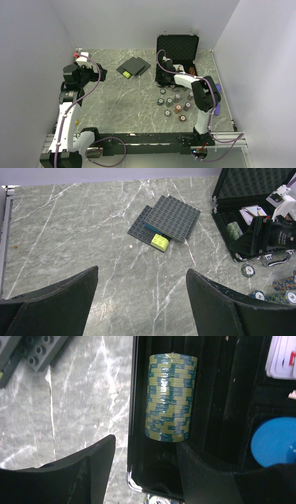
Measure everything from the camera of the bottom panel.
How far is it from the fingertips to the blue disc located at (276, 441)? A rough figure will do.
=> The fingertips are 0.12 meters from the blue disc located at (276, 441).
